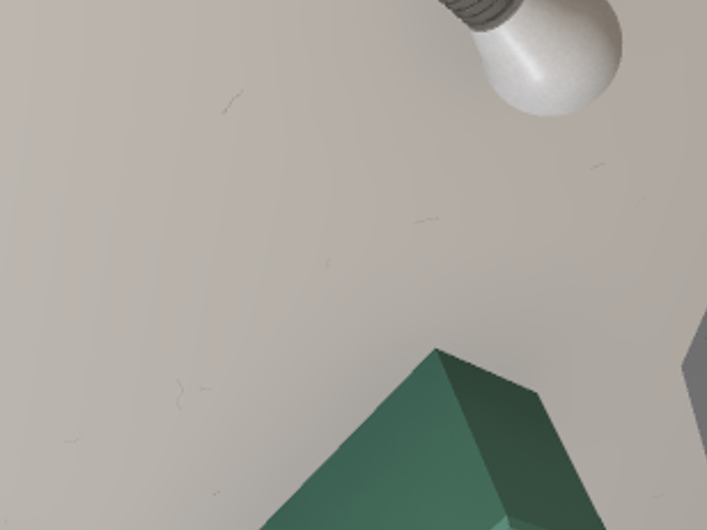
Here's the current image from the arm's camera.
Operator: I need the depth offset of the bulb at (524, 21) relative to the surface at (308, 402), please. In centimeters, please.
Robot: -8cm
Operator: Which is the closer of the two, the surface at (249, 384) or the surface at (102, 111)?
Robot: the surface at (102, 111)
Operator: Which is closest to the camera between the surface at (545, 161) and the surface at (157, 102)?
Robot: the surface at (157, 102)
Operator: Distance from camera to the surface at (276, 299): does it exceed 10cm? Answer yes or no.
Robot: yes
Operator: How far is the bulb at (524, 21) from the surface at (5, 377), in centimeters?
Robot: 13cm
